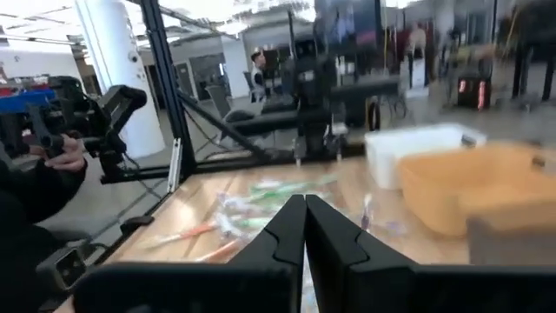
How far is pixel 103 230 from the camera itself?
1.767 ft

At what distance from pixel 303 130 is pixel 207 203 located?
32.0cm

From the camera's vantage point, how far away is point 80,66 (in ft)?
12.204

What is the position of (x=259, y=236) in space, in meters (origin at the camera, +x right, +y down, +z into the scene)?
(-0.005, 0.020, 0.071)

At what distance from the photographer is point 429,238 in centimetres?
38.4

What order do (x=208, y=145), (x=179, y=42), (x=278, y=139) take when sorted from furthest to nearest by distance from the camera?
(x=179, y=42), (x=278, y=139), (x=208, y=145)

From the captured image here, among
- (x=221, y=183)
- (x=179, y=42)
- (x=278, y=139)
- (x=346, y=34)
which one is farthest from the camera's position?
(x=179, y=42)

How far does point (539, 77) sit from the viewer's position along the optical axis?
160.80 inches

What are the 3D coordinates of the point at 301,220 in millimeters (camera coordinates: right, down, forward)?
(7, 18, 81)

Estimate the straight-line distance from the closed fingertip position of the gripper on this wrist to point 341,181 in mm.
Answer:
519

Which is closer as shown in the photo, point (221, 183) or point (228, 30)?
point (221, 183)

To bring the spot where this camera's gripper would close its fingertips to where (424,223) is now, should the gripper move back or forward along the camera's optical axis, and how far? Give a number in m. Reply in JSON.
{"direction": "forward", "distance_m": 0.298}

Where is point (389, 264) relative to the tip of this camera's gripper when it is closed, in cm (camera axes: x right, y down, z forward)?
(1.2, 0.3, -5.2)

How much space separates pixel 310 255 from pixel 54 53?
4685mm

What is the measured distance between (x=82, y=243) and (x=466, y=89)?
5125 mm

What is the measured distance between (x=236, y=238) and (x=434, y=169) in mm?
350

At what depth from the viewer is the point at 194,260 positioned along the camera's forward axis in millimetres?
415

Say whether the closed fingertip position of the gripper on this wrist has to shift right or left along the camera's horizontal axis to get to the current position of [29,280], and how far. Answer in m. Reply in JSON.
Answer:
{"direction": "left", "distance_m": 0.359}

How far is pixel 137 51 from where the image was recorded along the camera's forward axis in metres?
2.963

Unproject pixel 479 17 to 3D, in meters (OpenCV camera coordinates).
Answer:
(2.856, -1.987, 3.970)

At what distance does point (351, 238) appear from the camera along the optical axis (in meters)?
0.070

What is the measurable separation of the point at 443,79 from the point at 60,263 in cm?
500.3

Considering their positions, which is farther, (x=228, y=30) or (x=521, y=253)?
(x=228, y=30)

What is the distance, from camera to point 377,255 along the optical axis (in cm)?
6.1

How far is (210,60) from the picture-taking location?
12.687 ft

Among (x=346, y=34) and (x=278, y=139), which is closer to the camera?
(x=278, y=139)

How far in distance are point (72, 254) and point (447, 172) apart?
1.961ft
